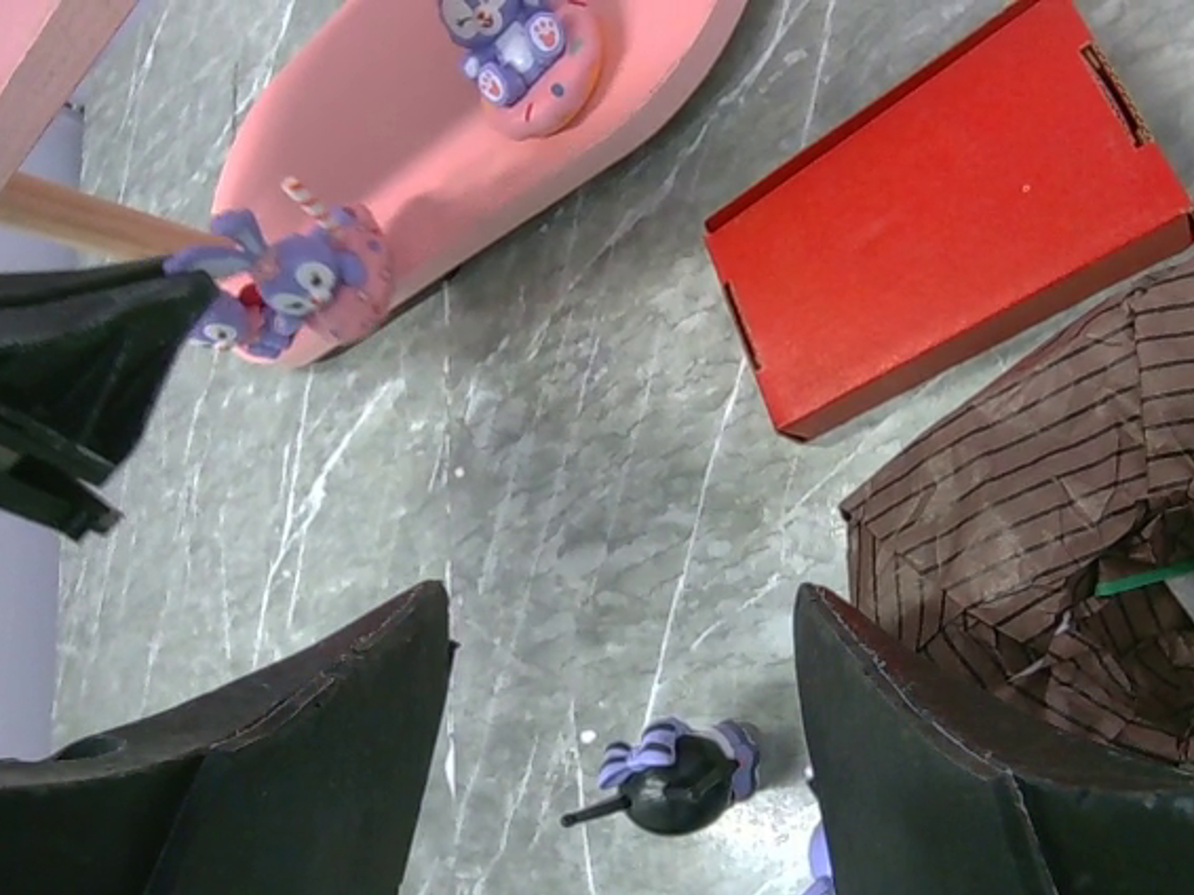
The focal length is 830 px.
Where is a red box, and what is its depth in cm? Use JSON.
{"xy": [1005, 184], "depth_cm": 23.5}
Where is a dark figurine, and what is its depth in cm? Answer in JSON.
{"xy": [682, 775], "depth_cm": 25.4}
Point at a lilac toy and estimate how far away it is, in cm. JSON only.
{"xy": [513, 41], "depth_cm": 31.9}
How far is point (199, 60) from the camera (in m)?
0.622
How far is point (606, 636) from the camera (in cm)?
34.0
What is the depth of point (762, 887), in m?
0.289
